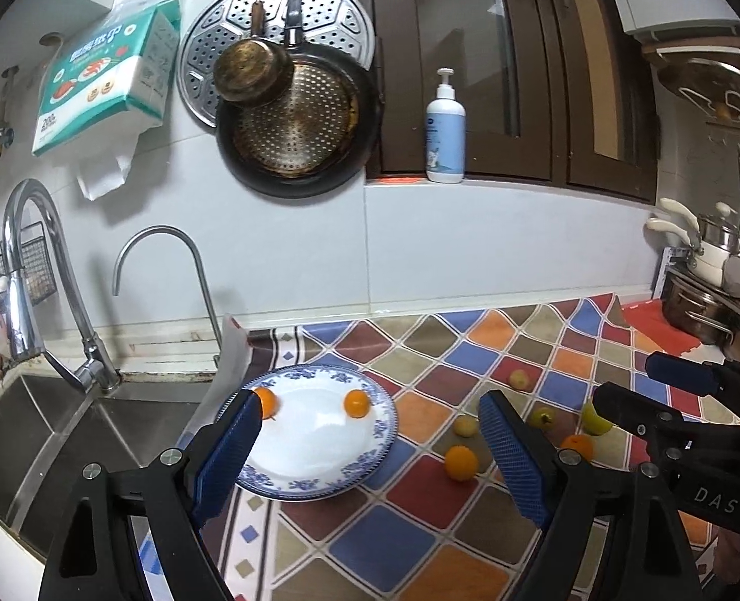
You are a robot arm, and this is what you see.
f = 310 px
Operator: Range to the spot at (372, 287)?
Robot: Along the camera's viewing axis, the spot at (372, 287) is 49.0 centimeters out.
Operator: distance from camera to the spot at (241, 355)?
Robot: From the viewpoint of this photo, the spot at (241, 355) is 43.6 centimeters away.
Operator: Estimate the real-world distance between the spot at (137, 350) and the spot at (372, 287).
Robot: In the real scene, the spot at (137, 350) and the spot at (372, 287) are separated by 46.4 centimeters, point to point.
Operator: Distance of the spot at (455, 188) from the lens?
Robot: The spot at (455, 188) lies at roughly 43.8 centimeters from the camera.
